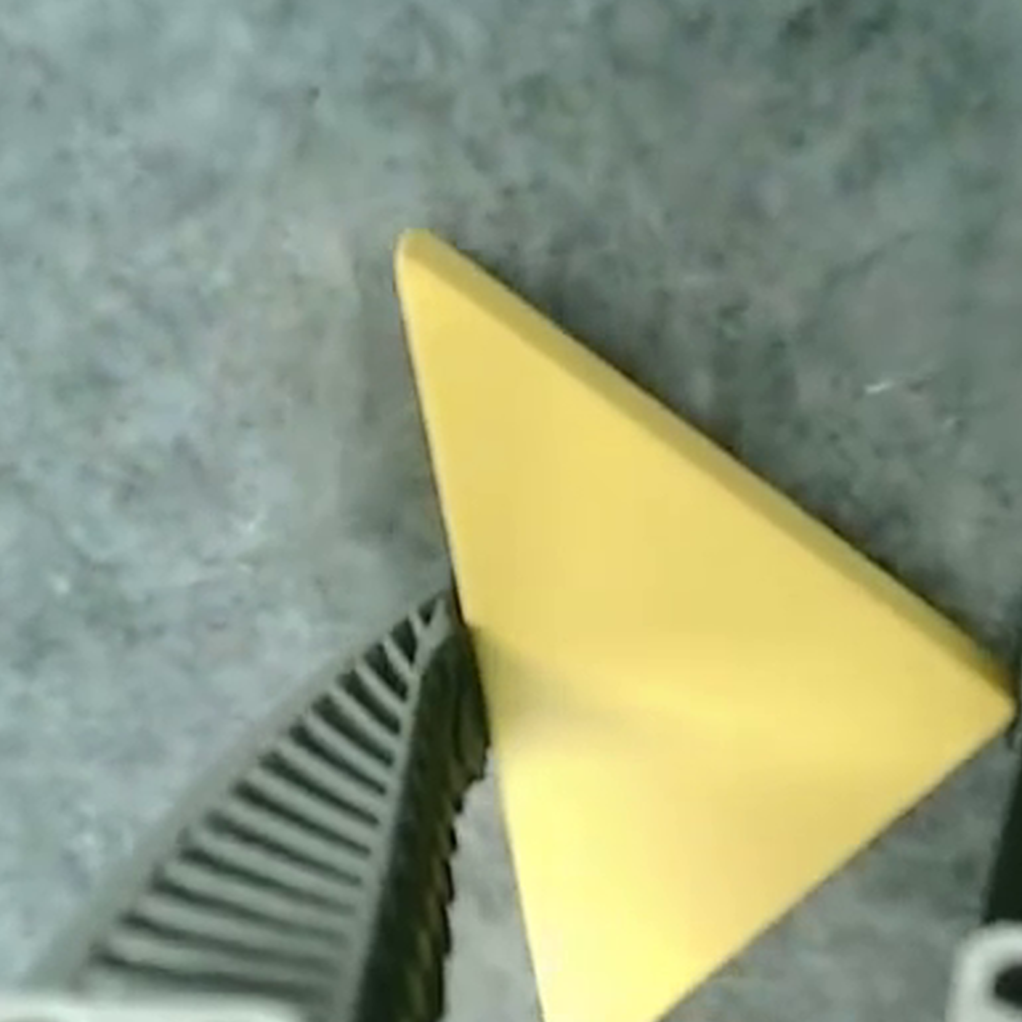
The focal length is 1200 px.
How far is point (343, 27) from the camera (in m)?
0.089
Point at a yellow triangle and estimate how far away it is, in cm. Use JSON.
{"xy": [720, 699], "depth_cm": 11.2}
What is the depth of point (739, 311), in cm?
10.0
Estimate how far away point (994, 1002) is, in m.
0.073
